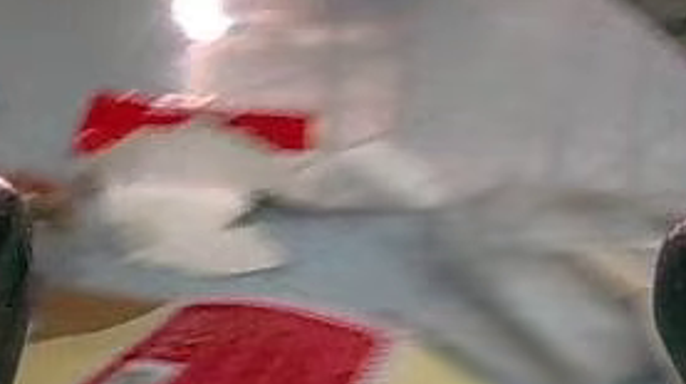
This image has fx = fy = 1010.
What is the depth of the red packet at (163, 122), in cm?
47.9
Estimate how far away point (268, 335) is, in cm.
32.4
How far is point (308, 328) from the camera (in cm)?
32.5
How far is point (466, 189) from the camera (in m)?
0.471
